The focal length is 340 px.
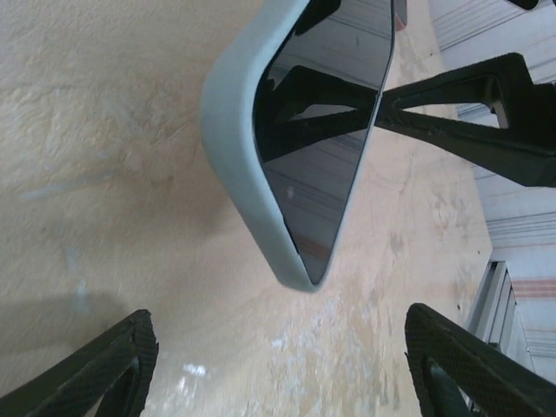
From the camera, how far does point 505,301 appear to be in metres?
0.490

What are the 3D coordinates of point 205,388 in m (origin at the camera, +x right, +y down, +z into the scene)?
(-0.023, 0.061, 0.113)

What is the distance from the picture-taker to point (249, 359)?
5.09 inches

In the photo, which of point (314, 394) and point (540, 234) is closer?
point (314, 394)

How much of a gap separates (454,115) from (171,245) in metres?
0.476

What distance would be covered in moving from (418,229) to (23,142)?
0.275 meters

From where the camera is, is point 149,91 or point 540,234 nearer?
point 149,91

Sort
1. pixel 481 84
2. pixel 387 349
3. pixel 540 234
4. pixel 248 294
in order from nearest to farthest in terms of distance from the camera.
pixel 248 294 < pixel 481 84 < pixel 387 349 < pixel 540 234

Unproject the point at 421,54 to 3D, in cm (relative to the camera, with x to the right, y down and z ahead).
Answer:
(17.3, -17.8, 39.4)

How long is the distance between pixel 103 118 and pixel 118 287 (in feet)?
0.169

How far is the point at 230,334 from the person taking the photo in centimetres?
12.5

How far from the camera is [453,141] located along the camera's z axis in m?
0.137

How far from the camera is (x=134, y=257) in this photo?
10.4cm

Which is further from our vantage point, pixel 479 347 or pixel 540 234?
pixel 540 234

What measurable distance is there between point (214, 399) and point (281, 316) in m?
0.043

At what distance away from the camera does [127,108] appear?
0.111 metres

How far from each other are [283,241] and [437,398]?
0.171 ft

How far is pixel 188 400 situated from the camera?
0.108 metres

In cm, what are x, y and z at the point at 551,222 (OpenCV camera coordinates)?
(41.3, 2.5, 50.0)

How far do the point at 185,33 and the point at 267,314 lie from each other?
0.118m

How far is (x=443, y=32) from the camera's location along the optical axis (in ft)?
1.710

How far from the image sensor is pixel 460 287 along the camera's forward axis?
345 mm

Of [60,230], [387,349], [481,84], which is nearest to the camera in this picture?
[60,230]
